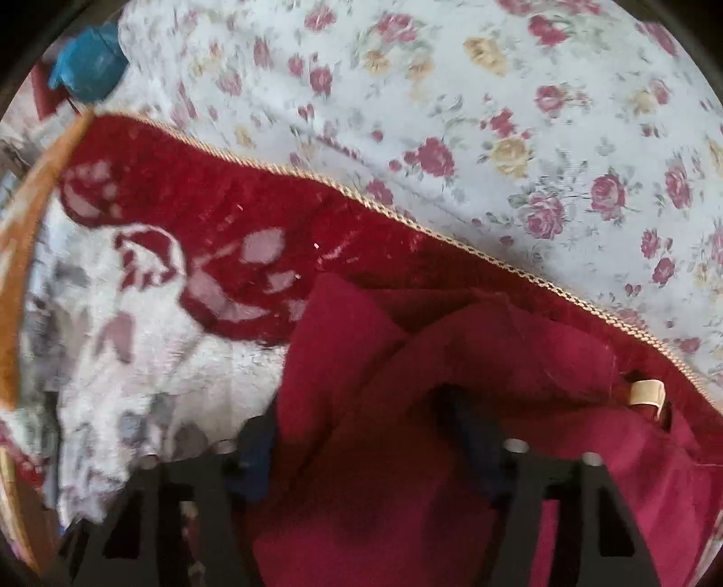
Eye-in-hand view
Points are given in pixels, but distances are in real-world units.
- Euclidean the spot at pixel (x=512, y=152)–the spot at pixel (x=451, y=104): 2 in
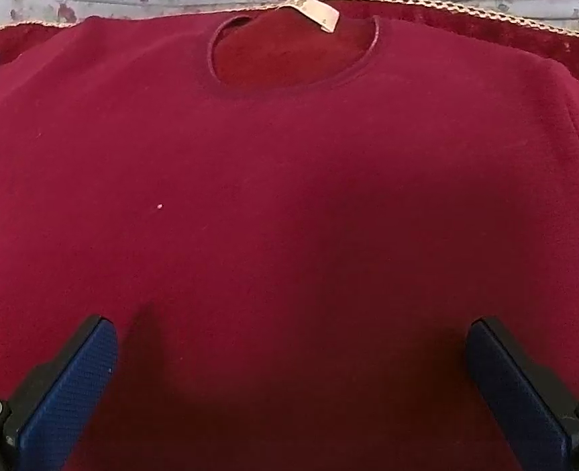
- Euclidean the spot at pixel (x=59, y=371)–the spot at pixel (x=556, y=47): 13 in
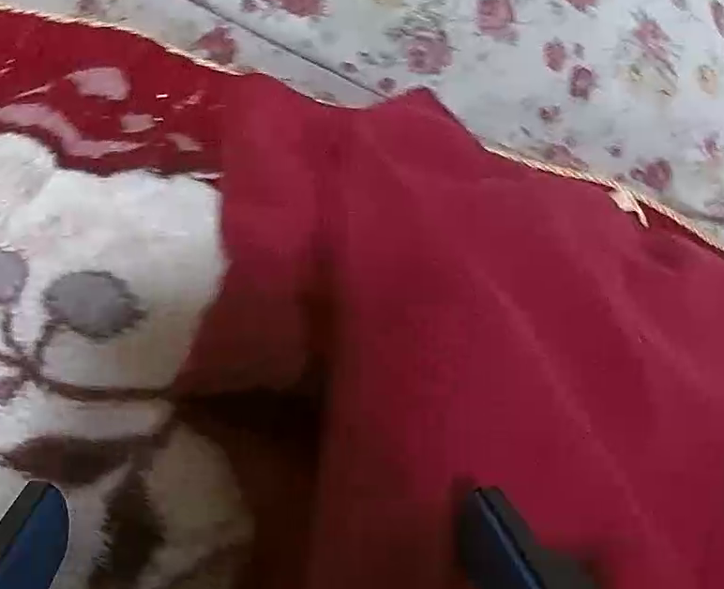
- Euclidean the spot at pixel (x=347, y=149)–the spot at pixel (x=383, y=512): 5 in
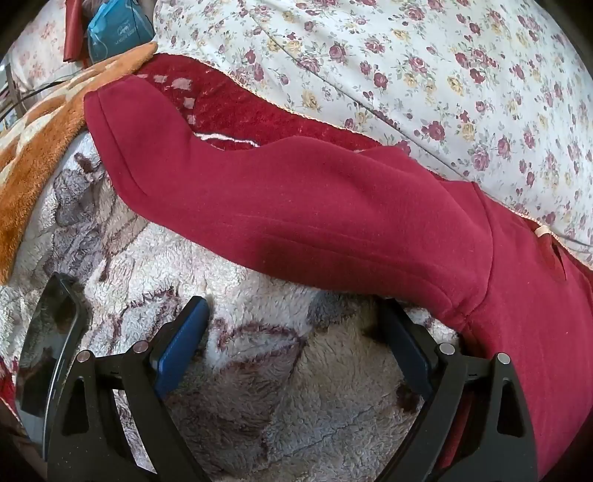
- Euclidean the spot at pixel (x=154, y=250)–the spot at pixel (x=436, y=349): 7 in
